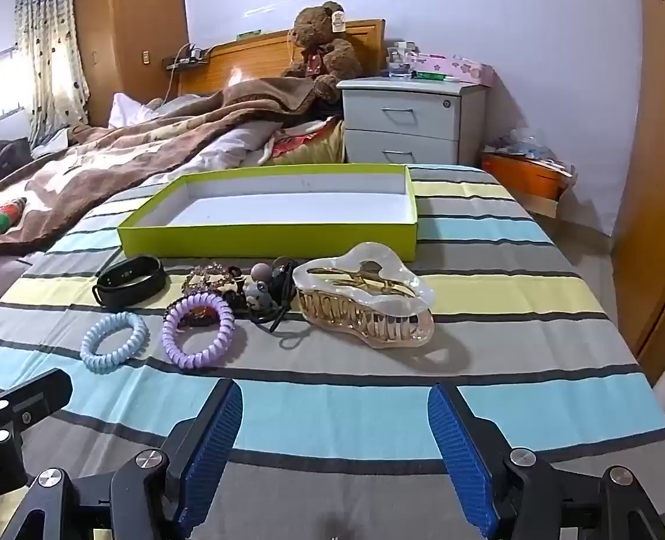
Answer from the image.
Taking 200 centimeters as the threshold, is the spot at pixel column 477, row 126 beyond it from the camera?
no
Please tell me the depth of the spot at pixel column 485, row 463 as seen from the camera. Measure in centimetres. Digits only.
6.8
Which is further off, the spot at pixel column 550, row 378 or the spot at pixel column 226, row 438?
spot at pixel column 550, row 378
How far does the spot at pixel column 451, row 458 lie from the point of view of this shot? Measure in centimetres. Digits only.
8.6
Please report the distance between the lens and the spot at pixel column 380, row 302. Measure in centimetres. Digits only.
18.7
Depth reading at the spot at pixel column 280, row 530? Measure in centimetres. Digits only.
11.9
